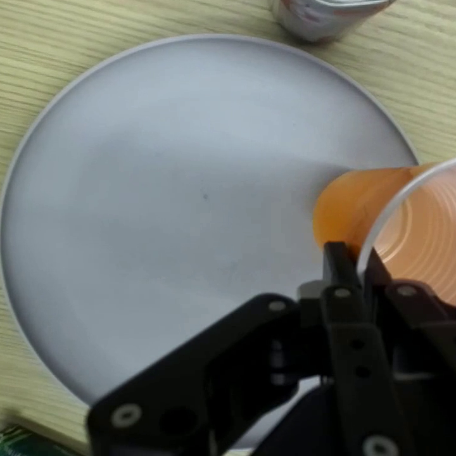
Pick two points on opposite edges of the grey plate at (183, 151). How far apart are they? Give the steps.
Physical size ≈ 24.1 cm
Edges: (2, 282), (365, 90)
Apparent size = √((365 − 2)² + (282 − 90)²) = 411 px
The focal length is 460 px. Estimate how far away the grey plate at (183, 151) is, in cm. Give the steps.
Depth = focal length × physical size / apparent size = 460 × 24.1 / 411 = 27.0 cm
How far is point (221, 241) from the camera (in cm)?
28.6
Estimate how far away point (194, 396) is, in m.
0.088
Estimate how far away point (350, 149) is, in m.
0.268
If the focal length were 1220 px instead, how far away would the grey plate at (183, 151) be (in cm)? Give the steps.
Depth = focal length × physical size / apparent size = 1220 × 24.1 / 411 = 71.5 cm
